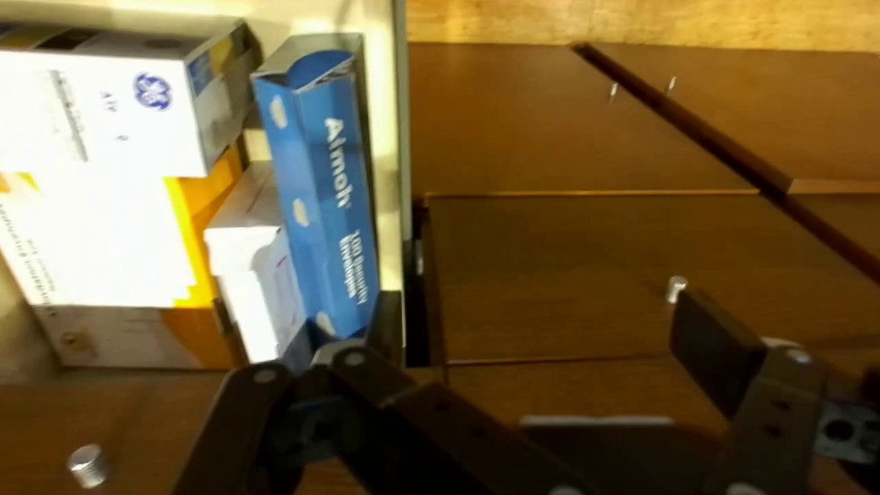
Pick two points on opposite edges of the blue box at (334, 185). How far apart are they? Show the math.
Actual size ~ 5.4 cm
Endpoints: (277, 190), (368, 183)
Apparent size = sqrt((368 - 277)**2 + (190 - 183)**2) = 91 px
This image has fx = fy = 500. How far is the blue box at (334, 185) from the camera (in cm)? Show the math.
Distance = focal length * actual size / apparent size = 500 * 5.4 / 91 = 29.7 cm
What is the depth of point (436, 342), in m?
0.339
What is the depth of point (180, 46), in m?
0.272
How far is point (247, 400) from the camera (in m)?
0.100
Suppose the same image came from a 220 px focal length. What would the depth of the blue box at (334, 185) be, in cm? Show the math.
Distance = focal length * actual size / apparent size = 220 * 5.4 / 91 = 13.1 cm
